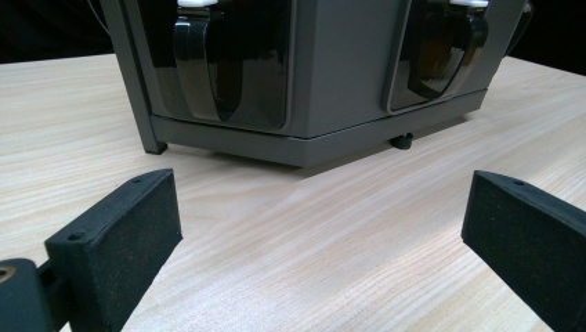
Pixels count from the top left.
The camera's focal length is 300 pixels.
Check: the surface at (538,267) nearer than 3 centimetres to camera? no
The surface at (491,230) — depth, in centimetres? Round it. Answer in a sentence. The camera sees the surface at (491,230) at a depth of 9 centimetres.
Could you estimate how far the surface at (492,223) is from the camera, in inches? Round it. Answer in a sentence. The estimated depth of the surface at (492,223) from the camera is 3 inches.
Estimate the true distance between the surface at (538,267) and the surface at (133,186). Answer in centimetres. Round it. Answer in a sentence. The estimated distance from the surface at (133,186) to the surface at (538,267) is 11 centimetres.
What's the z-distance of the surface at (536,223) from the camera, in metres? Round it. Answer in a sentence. The z-distance from the camera to the surface at (536,223) is 0.08 metres.
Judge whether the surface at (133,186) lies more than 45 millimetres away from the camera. yes
